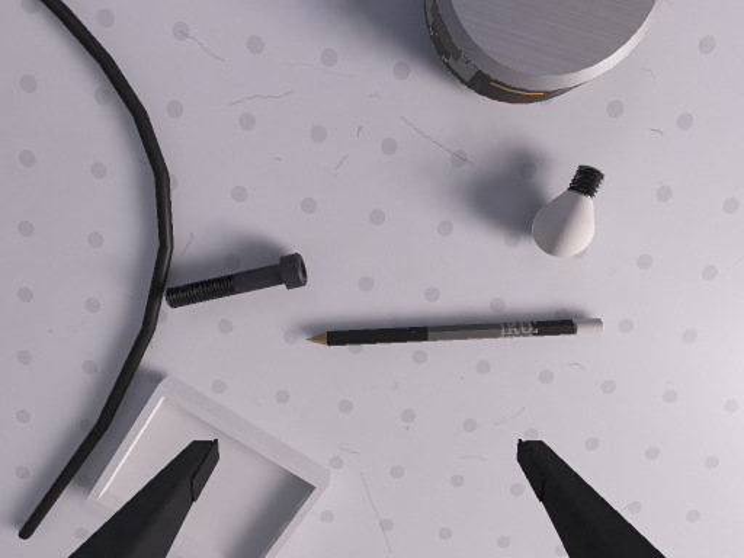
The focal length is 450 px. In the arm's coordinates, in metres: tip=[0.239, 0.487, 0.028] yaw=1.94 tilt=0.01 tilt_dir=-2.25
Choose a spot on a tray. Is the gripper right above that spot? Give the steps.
Tray: pixel (240, 487)
Where the gripper would land: (369, 316)
Error right in the image ≈ -0.066 m
Error up in the image ≈ -0.089 m
Image right, in the arm's axes = (cos(yaw), sin(yaw)) = (cos(1.94), sin(1.94)) = (-0.361, 0.933)
Image up, in the arm's axes = (-sin(yaw), cos(yaw)) = (-0.933, -0.361)
Move = error right · image right + error up · image up = -0.066 · (-0.361, 0.933) + (-0.089) · (-0.933, -0.361) = (0.107, -0.029) m
Target = tip + move = (0.239, 0.487) + (0.107, -0.029) = (0.346, 0.458) m
Distance to move = √(0.107² + (-0.029)²) = 0.111 m
Lined up (within 0.02 m)? 0.111 ≥ 0.02, so no
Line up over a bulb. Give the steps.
Bulb: pixel (568, 215)
Where the gripper would land: (369, 316)
Error right in the image ≈ 0.082 m
Error up in the image ≈ 0.050 m
Image right, in the arm's axes = (cos(yaw), sin(yaw)) = (cos(1.94), sin(1.94)) = (-0.361, 0.933)
Image up, in the arm's axes = (-sin(yaw), cos(yaw)) = (-0.933, -0.361)
Move = error right · image right + error up · image up = 0.082 · (-0.361, 0.933) + 0.050 · (-0.933, -0.361) = (-0.076, 0.058) m
Target = tip + move = (0.239, 0.487) + (-0.076, 0.058) = (0.163, 0.545) m
Distance to move = √((-0.076)² + 0.058²) = 0.096 m
Already lined up (within 0.02 m)? 0.096 ≥ 0.02, so no
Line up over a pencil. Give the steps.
Pencil: pixel (461, 332)
Where the gripper would land: (369, 316)
Error right in the image ≈ 0.043 m
Error up in the image ≈ -0.005 m
Image right, in the arm's axes = (cos(yaw), sin(yaw)) = (cos(1.94), sin(1.94)) = (-0.361, 0.933)
Image up, in the arm's axes = (-sin(yaw), cos(yaw)) = (-0.933, -0.361)
Move = error right · image right + error up · image up = 0.043 · (-0.361, 0.933) + (-0.005) · (-0.933, -0.361) = (-0.011, 0.042) m
Target = tip + move = (0.239, 0.487) + (-0.011, 0.042) = (0.228, 0.529) m
Distance to move = √((-0.011)² + 0.042²) = 0.043 m
Already lined up (within 0.02 m)? 0.043 ≥ 0.02, so no
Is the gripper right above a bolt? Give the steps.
Bolt: pixel (241, 282)
Where the gripper would land: (369, 316)
Error right in the image ≈ -0.057 m
Error up in the image ≈ 0.020 m
Image right, in the arm's axes = (cos(yaw), sin(yaw)) = (cos(1.94), sin(1.94)) = (-0.361, 0.933)
Image up, in the arm's axes = (-sin(yaw), cos(yaw)) = (-0.933, -0.361)
Move = error right · image right + error up · image up = -0.057 · (-0.361, 0.933) + 0.020 · (-0.933, -0.361) = (0.002, -0.060) m
Target = tip + move = (0.239, 0.487) + (0.002, -0.060) = (0.241, 0.427) m
Distance to move = √(0.002² + (-0.060)²) = 0.060 m
Lined up (within 0.02 m)? 0.060 ≥ 0.02, so no
